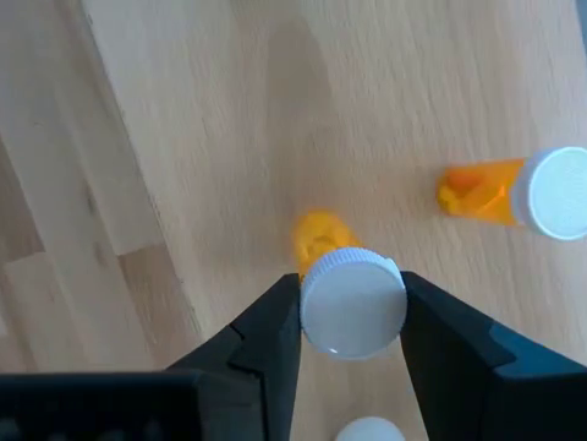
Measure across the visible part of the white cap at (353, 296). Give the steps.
Actual size ≈ 2.7 cm
Edges: (353, 248), (353, 359)
Size in the image = 359 − 248 = 111 px
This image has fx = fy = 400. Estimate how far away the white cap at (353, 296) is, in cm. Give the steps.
Depth = focal length × actual size ÷ size in the image = 400 × 2.7 ÷ 111 = 9.7 cm
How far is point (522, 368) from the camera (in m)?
0.06
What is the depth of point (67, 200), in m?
0.28
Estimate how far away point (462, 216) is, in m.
0.17
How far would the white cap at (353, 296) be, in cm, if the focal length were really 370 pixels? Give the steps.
Depth = focal length × actual size ÷ size in the image = 370 × 2.7 ÷ 111 = 9.0 cm
